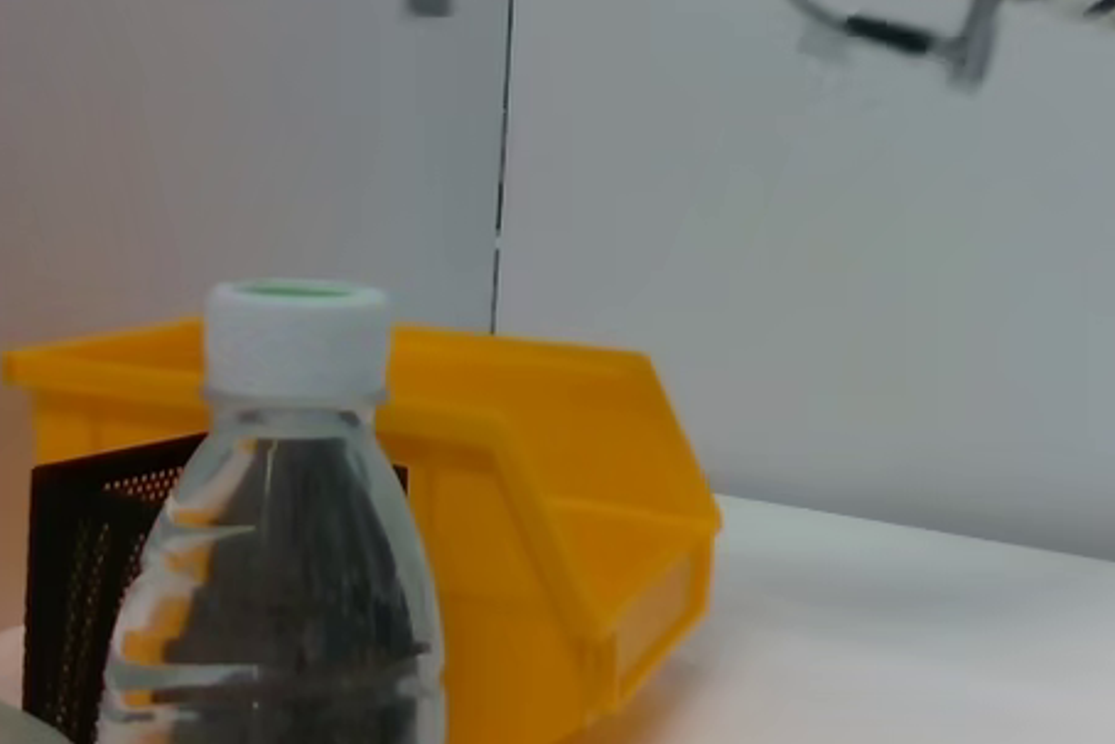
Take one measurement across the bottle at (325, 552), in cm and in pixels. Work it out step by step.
Real span ≈ 4.8 cm
Endpoints: (146, 552), (423, 552)
Apparent span = 423 - 146 = 277 px
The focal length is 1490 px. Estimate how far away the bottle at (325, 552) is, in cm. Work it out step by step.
Distance from the camera = focal length × real span / apparent span = 1490 × 4.8 / 277 = 25.8 cm
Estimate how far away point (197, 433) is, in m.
0.455
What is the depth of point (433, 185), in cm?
86.6
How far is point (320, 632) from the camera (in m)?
0.257
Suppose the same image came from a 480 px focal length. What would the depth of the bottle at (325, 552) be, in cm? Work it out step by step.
Distance from the camera = focal length × real span / apparent span = 480 × 4.8 / 277 = 8.3 cm
